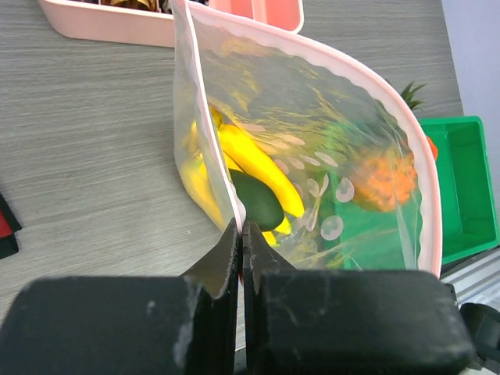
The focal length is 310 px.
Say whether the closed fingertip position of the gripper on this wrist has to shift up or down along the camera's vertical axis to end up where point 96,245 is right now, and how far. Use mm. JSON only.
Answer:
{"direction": "down", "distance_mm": 47}

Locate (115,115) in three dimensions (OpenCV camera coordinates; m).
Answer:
(-0.166, -0.090, 0.376)

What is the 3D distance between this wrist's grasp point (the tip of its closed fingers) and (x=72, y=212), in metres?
0.285

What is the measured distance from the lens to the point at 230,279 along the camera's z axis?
3.19 inches

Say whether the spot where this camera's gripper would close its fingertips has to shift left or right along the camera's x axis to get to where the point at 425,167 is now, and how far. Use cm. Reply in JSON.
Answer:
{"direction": "right", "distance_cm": 8.7}

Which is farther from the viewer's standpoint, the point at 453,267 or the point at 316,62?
the point at 453,267

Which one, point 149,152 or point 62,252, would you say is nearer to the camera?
point 62,252

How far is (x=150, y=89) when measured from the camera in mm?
394

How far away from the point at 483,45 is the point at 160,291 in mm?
831

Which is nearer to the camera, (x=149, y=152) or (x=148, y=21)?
(x=148, y=21)

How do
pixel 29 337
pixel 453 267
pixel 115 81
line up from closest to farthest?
pixel 29 337 → pixel 115 81 → pixel 453 267

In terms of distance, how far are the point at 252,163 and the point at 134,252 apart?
21.2 centimetres

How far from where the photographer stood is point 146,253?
0.379m

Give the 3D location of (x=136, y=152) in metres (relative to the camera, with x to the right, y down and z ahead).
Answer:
(-0.143, -0.047, 0.382)

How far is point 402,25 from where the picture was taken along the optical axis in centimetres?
59.8

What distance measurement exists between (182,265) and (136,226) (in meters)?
0.076

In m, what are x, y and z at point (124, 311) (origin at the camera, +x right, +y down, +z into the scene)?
(-0.013, 0.013, 0.031)

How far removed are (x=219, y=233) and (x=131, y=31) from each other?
27.0 cm

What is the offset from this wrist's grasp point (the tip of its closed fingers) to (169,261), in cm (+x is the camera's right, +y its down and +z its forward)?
(-10.0, 7.5, 24.1)

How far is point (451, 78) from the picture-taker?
0.647 m

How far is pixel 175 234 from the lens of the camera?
1.296 ft

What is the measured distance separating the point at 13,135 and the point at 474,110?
82.8cm

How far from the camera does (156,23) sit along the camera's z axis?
0.337m

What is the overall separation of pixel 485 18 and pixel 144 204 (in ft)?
2.453

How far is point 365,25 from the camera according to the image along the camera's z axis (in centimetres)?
55.8

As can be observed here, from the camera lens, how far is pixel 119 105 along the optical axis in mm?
378

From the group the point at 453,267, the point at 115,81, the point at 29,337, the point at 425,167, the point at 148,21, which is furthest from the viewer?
the point at 453,267
